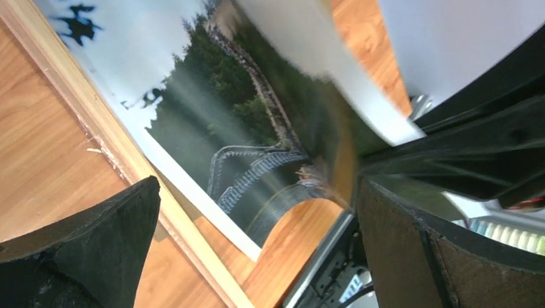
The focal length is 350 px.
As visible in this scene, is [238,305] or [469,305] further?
[238,305]

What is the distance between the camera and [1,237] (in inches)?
9.43

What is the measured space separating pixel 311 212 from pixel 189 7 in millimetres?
293

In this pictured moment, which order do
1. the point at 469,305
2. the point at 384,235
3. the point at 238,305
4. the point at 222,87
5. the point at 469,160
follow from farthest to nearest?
1. the point at 238,305
2. the point at 222,87
3. the point at 469,160
4. the point at 384,235
5. the point at 469,305

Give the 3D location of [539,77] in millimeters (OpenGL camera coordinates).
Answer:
(117, 34, -154)

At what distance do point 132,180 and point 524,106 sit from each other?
0.264 m

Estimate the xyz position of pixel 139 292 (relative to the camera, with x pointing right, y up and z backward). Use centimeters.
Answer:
(-12.3, -12.7, -31.6)

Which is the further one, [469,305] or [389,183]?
[389,183]

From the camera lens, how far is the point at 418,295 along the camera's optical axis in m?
0.095

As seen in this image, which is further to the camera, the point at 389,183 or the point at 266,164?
the point at 266,164

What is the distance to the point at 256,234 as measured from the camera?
400mm

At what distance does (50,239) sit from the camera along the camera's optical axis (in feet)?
0.260

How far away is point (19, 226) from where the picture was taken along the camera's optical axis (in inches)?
9.69

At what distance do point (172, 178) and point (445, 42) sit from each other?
0.484m

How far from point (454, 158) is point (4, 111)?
286 millimetres

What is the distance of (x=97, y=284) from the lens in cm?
9.1

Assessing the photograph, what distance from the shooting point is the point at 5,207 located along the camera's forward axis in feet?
0.782

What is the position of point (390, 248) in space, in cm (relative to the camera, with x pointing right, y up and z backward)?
(3.8, -3.1, -11.4)

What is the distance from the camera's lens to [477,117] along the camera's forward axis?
6.89 inches

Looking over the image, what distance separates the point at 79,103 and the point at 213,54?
13.4 cm

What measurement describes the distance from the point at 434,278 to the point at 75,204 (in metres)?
0.268

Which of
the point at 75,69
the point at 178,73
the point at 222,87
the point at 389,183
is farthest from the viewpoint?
the point at 222,87

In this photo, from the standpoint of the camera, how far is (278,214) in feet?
1.396
